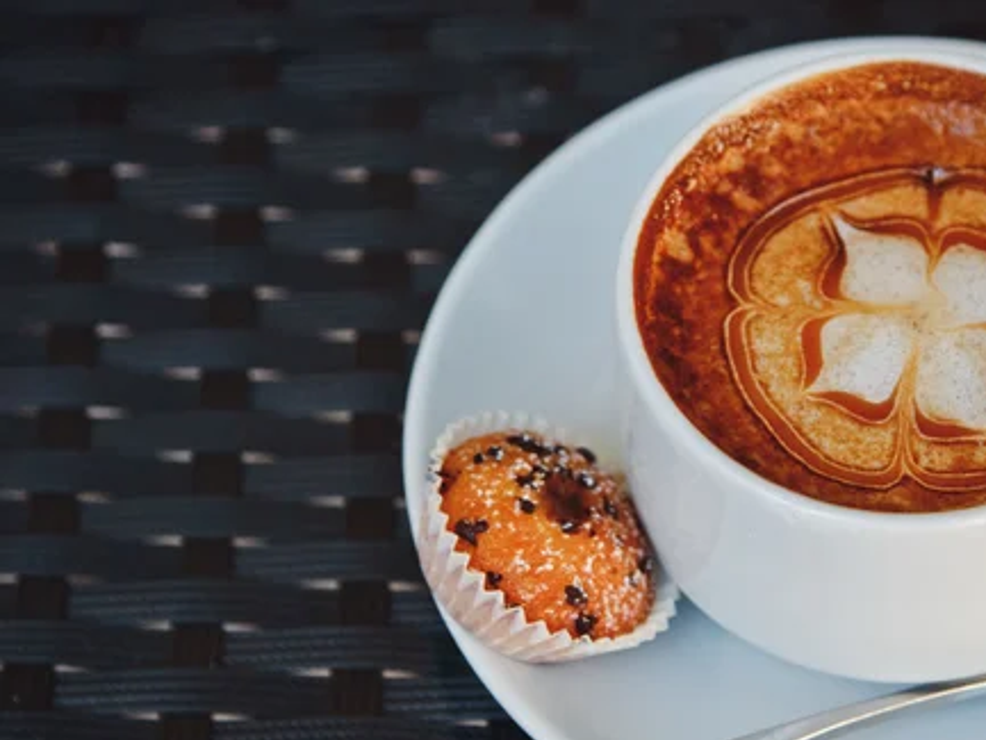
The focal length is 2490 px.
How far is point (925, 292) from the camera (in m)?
0.397
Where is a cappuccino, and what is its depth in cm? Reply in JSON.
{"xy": [907, 285], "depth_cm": 39.7}
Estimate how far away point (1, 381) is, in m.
0.459
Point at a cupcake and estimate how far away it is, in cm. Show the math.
Pixel: (538, 545)
Endpoints: (438, 442), (634, 643)
Size in the image = sqrt((634 - 438)^2 + (643 - 442)^2) = 281 px
Actual size: about 4.4 cm
Distance from the camera = focal length * actual size / size in the image = 2490 * 4.4 / 281 = 39.0 cm
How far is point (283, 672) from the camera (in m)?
0.425
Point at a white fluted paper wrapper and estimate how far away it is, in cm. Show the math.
Pixel: (472, 581)
Endpoints: (429, 458), (579, 656)
Size in the image = sqrt((579 - 429)^2 + (656 - 458)^2) = 248 px
Actual size: about 3.9 cm
Distance from the camera = focal length * actual size / size in the image = 2490 * 3.9 / 248 = 39.2 cm
